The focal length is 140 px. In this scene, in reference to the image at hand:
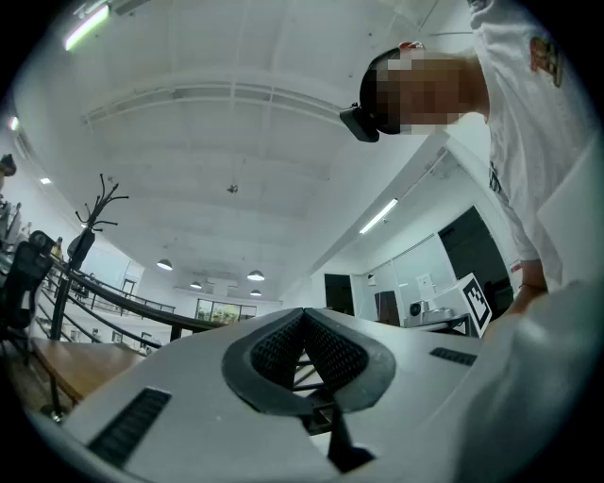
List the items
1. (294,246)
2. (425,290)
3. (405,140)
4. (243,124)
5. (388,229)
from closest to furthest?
(405,140)
(243,124)
(425,290)
(388,229)
(294,246)

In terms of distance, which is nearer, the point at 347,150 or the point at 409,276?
the point at 347,150

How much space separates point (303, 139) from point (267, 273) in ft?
23.412

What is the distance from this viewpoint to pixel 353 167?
2.267 m

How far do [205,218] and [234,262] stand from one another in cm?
327.8

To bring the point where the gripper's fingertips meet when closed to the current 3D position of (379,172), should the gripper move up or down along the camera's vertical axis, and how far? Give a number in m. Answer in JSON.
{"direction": "up", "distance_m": 0.967}

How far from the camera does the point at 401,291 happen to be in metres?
3.402

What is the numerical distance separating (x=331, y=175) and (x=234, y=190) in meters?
2.132

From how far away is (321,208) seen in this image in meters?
3.507

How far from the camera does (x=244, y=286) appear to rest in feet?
27.144

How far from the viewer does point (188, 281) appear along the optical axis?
6.932m

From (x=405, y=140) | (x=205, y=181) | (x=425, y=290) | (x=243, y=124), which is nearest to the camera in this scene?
(x=405, y=140)

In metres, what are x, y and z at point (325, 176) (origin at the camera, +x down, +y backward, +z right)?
(-1.595, -3.309, 0.585)

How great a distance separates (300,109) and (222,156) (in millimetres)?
1941

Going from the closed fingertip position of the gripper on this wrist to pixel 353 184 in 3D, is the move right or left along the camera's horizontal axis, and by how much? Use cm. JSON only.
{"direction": "right", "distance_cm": 86.7}

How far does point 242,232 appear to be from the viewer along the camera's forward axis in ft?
16.781

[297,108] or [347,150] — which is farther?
[347,150]

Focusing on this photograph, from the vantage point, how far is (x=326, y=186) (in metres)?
3.363

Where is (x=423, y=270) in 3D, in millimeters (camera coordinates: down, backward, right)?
(713, -2881, 3025)

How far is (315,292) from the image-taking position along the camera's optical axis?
4.397 meters

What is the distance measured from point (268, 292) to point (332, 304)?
17.506 feet

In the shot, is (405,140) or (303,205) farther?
(303,205)

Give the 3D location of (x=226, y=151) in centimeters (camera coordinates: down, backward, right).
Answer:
(-195.6, -258.0, -162.6)

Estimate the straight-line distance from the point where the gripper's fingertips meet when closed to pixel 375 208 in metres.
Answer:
2.071

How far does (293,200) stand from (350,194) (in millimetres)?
2007

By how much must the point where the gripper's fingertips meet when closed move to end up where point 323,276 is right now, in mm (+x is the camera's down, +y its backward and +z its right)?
(1144, -4612, 734)

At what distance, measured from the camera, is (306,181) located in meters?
3.440
